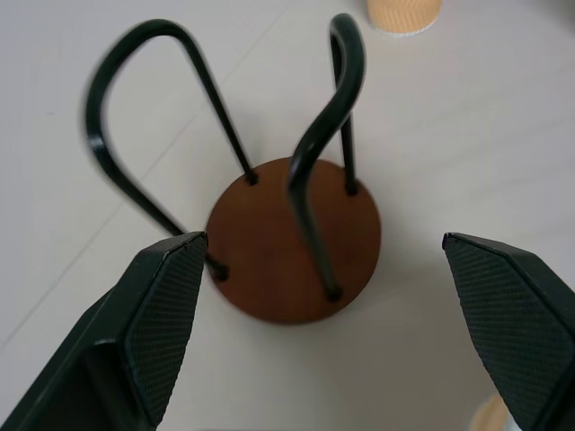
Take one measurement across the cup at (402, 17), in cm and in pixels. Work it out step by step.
Physical span: about 5.4 cm
Opposite edges: (369, 17), (437, 17)
Span in the image = 437 - 369 = 68 px
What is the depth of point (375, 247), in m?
0.202
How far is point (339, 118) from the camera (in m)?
0.086
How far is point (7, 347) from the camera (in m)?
0.228
